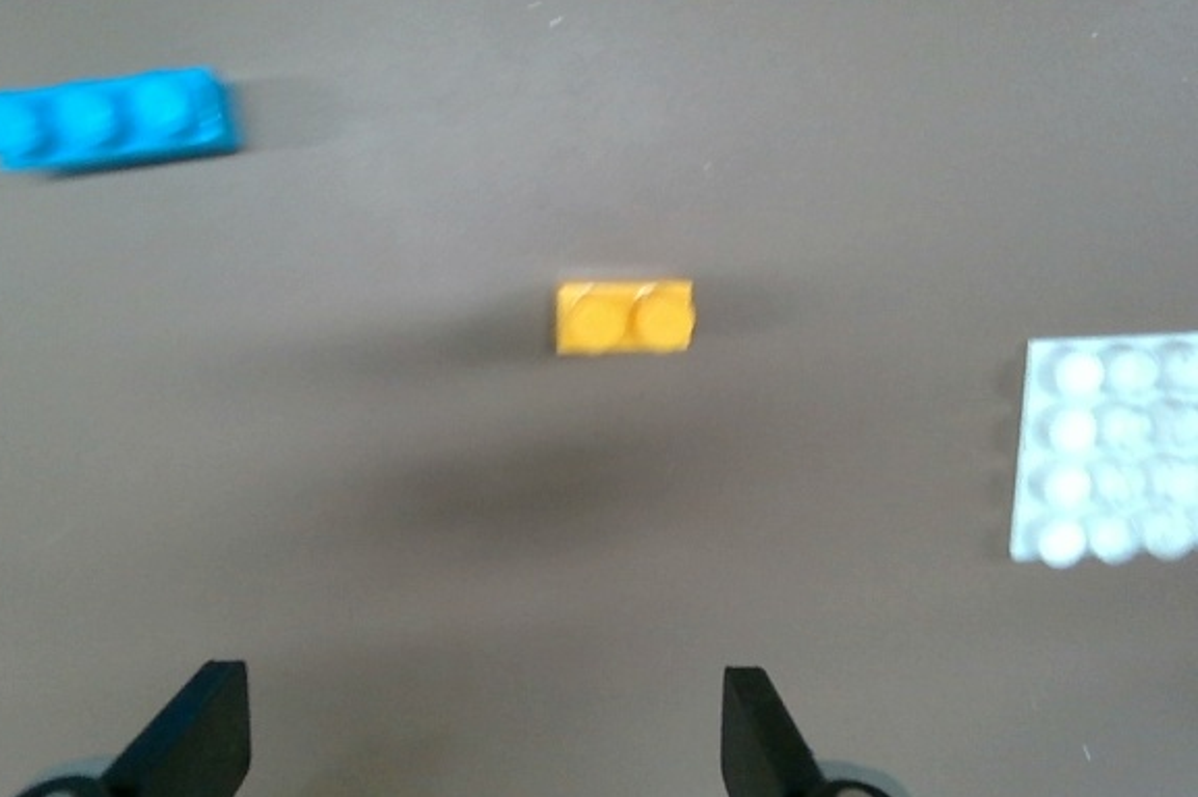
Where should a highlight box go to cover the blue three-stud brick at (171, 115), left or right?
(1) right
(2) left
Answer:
(2) left
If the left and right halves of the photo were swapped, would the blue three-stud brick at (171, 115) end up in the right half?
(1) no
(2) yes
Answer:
(2) yes
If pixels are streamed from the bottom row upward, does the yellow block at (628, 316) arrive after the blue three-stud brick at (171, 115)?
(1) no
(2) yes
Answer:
(1) no
